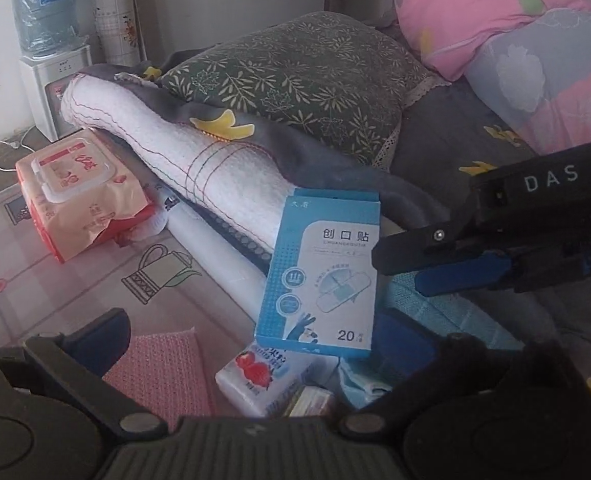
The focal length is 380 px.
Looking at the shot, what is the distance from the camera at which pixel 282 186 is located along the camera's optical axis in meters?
0.299

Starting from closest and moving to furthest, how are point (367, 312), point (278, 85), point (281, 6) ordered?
point (367, 312)
point (278, 85)
point (281, 6)

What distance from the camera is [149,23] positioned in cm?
146.5

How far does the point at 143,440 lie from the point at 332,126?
367 mm

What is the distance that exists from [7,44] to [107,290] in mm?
1528

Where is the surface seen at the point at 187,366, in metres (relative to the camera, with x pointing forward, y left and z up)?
(0.253, 0.075, -0.090)

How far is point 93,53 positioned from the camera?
4.284 feet

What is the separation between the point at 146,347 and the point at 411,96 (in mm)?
523

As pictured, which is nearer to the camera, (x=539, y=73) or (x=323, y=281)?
(x=323, y=281)

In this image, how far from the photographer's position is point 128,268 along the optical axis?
32.3 centimetres

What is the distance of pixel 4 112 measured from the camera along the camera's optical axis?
1.240 m

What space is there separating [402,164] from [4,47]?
1618mm

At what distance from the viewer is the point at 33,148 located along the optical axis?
127.6 centimetres

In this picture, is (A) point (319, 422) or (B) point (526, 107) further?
(B) point (526, 107)

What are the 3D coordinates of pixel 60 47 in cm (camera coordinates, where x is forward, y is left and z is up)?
(111.0, 87.0, 72.5)

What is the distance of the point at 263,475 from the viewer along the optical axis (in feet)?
0.164

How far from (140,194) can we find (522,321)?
1.128 feet

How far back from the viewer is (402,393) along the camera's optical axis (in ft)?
0.244

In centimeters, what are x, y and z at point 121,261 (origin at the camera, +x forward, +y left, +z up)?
(32.7, 15.9, -2.1)

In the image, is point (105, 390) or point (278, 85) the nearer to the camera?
point (105, 390)

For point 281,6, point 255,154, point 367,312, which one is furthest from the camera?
point 281,6

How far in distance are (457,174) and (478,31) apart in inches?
12.18

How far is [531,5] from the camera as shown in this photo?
1.457ft
